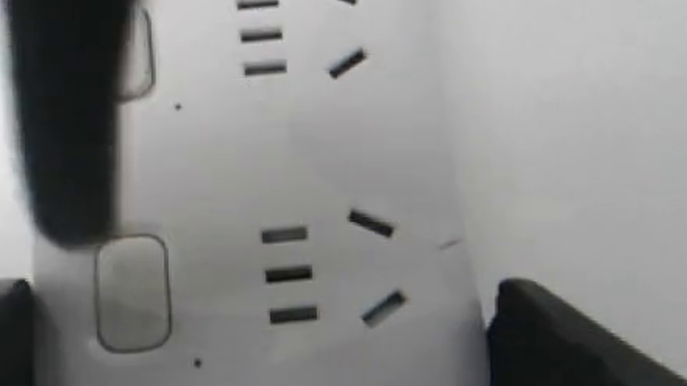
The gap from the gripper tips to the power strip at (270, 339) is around 0.3 inches.
